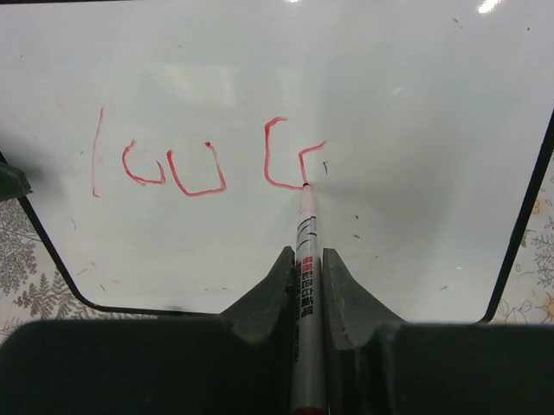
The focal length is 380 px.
* **point 515,58 camera distance:** 14.5 centimeters.
* **point 499,76 distance from lens:** 15.0 centimeters.
* **farther of point 333,252 and point 286,53:** Point 286,53.
* **point 389,21 depth estimate:** 14.8 centimeters.
* **point 525,40 depth (from camera):** 14.1 centimeters.
* **est. distance point 525,40 to point 499,76:** 1.6 centimeters.
* **point 373,58 depth:** 15.7 centimeters.
